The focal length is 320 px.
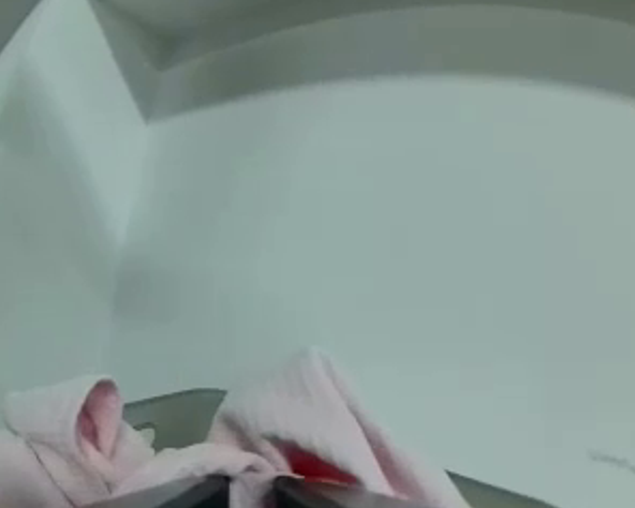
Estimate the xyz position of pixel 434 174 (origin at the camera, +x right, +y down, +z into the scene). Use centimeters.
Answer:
(9.8, -6.8, 27.8)

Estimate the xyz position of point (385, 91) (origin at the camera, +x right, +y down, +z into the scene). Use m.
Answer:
(0.066, -0.155, 0.309)

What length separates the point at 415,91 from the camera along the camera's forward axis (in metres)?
0.298

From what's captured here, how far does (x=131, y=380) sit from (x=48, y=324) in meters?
0.134

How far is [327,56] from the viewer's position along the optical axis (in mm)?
340

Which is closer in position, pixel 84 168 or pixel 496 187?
pixel 496 187

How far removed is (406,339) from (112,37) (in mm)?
534

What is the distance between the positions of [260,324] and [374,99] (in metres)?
0.243

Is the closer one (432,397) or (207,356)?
(432,397)

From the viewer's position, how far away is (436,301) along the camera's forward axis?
0.841 feet

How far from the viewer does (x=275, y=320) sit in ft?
0.992

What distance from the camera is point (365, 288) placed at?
279mm

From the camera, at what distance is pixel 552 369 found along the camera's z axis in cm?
21.4

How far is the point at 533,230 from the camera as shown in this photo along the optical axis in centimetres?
24.1

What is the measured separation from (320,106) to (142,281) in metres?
0.299

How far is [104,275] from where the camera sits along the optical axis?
391 mm

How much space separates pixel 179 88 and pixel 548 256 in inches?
18.51

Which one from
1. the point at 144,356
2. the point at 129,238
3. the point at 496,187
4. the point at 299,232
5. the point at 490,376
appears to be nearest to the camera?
the point at 490,376

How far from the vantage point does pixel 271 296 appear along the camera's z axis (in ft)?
1.014

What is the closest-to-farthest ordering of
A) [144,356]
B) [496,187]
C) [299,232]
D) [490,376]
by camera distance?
[490,376]
[496,187]
[299,232]
[144,356]

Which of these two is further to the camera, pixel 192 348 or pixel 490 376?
pixel 192 348

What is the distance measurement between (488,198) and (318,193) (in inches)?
5.72

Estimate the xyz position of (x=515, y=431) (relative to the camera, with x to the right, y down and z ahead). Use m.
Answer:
(0.157, 0.125, 0.211)
